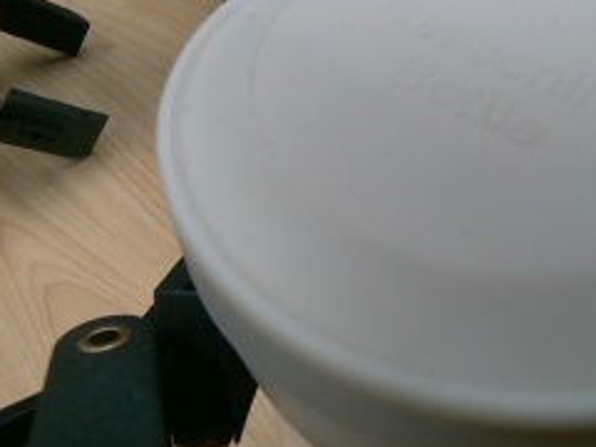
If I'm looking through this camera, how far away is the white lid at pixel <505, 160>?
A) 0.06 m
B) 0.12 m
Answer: A
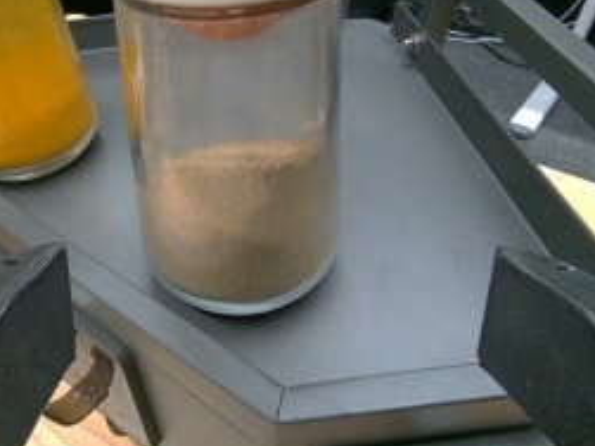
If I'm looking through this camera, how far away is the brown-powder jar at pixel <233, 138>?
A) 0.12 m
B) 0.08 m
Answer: A
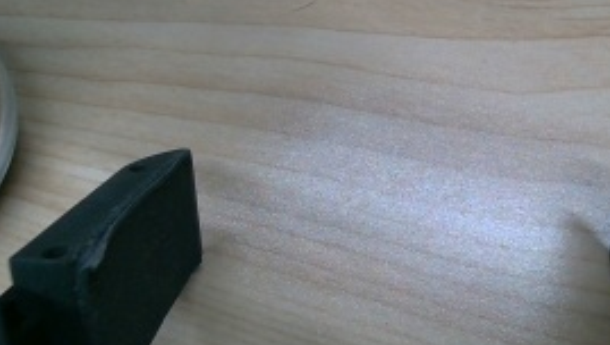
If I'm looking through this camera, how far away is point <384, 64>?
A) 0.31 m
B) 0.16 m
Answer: B
